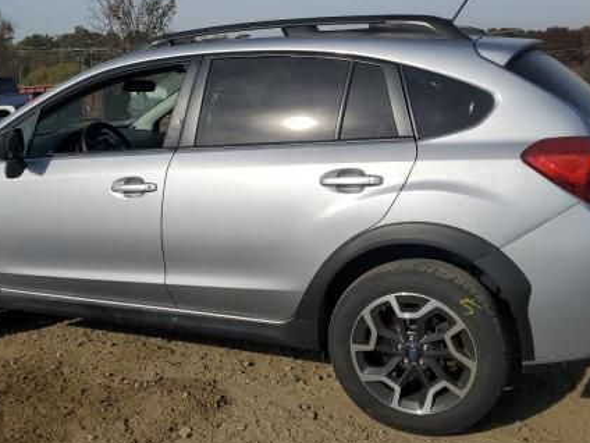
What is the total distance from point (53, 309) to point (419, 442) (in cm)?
209

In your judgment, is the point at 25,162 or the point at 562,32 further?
the point at 562,32

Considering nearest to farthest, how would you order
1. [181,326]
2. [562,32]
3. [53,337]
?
[181,326]
[53,337]
[562,32]

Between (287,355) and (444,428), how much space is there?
118cm

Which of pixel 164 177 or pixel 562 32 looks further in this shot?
pixel 562 32

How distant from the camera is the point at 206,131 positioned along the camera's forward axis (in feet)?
11.4

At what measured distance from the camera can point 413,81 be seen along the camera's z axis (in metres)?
3.15

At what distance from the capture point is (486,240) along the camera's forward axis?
2.89 meters

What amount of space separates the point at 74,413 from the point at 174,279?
80 cm

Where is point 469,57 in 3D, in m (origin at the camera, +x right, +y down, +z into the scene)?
(0.74, -0.69, 3.12)

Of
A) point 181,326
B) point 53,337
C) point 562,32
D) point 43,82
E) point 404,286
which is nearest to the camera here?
point 404,286

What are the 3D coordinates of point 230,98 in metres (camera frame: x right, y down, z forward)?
(-0.31, -0.59, 3.47)

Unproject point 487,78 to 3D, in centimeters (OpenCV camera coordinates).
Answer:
(79, -59, 304)

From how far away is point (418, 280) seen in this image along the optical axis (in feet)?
9.86

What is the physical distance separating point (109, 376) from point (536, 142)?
241 centimetres

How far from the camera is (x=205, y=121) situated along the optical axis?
348 centimetres

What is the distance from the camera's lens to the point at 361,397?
3210 mm

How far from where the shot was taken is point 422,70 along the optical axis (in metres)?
3.14

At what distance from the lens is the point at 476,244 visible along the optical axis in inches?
114

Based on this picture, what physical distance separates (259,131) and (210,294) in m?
0.81

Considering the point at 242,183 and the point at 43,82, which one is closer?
the point at 242,183

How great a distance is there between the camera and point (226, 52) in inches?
138

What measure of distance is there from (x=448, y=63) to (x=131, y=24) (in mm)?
20046
